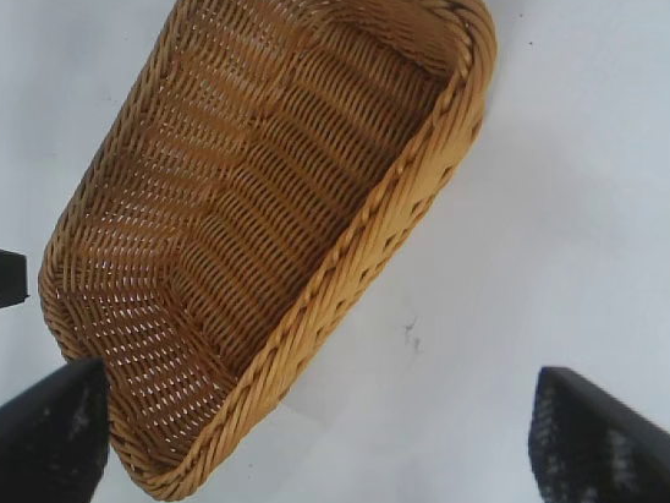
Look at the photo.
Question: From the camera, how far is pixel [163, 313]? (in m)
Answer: Roughly 0.421 m

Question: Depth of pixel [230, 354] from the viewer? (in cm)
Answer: Roughly 40.0 cm

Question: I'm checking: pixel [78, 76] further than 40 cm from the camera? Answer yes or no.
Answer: Yes

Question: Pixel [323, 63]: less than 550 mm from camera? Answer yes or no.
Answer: Yes

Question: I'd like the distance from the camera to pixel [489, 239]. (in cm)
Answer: Roughly 31.1 cm

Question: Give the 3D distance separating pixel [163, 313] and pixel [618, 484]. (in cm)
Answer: Roughly 36.3 cm

